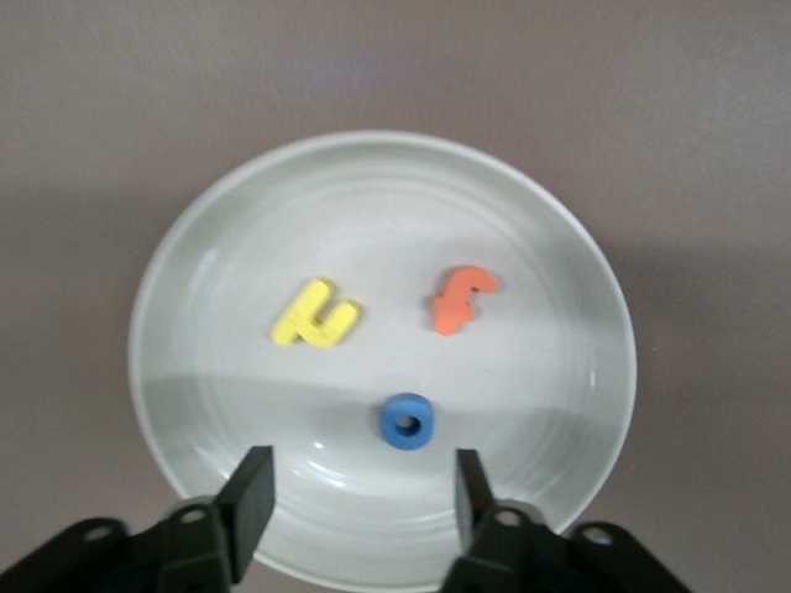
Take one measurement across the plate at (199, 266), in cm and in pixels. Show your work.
Physical size ≈ 19.6 cm
Opposite edges: (155, 462), (602, 254)
Size in pixels = sqrt((602 - 155)^2 + (462 - 254)^2) = 493 px
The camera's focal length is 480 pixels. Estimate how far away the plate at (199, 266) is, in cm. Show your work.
Depth = focal length * physical size / size in pixels = 480 * 19.6 / 493 = 19.1 cm
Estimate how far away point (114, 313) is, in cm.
21.1
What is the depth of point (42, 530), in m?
0.246
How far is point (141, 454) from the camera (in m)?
0.231
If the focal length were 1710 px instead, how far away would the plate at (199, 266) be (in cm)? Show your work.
Depth = focal length * physical size / size in pixels = 1710 * 19.6 / 493 = 68.0 cm
